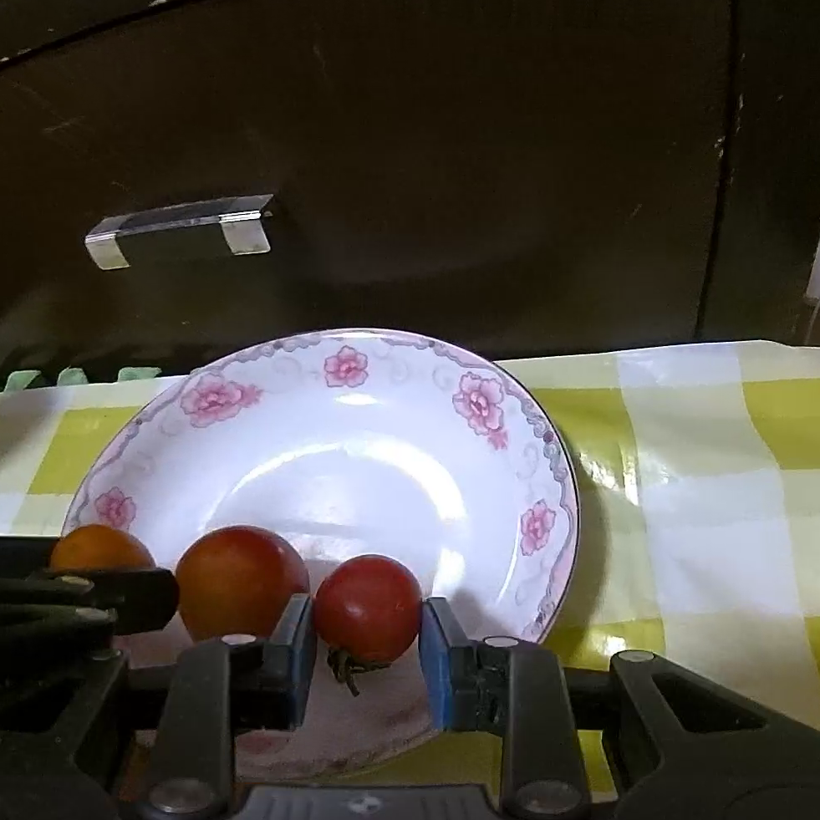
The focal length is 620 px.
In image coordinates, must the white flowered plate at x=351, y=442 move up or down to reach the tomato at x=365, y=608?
down
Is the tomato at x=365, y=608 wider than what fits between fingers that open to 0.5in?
yes
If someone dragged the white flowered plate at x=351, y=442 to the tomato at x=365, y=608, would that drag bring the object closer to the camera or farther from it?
closer
